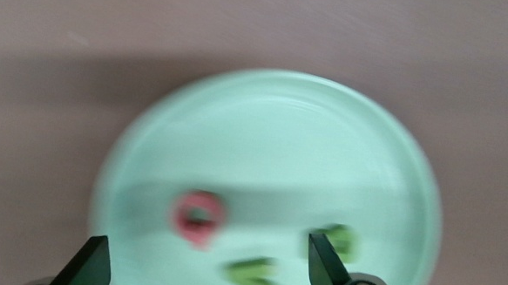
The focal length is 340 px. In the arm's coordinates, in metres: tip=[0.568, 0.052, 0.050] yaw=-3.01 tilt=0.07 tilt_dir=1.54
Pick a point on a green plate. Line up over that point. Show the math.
Green plate: at (295, 155)
Going straight down, the gripper lands at: (213, 200)
Gap right in the image ≈ 0.050 m
Gap up in the image ≈ 0.028 m
Image right, in the arm's axes = (cos(yaw), sin(yaw)) = (cos(-3.01), sin(-3.01)) = (-0.991, -0.131)
Image up, in the arm's axes = (-sin(yaw), cos(yaw)) = (0.131, -0.991)
Move = gap right · image right + gap up · image up = 0.050 · (-0.991, -0.131) + 0.028 · (0.131, -0.991) = (-0.046, -0.034) m
Target = tip + move = (0.568, 0.052) + (-0.046, -0.034) = (0.522, 0.018) m
Length of the move = √((-0.046)² + (-0.034)²) = 0.057 m
Lined up already (within 0.02 m)? 0.057 ≥ 0.02, so no
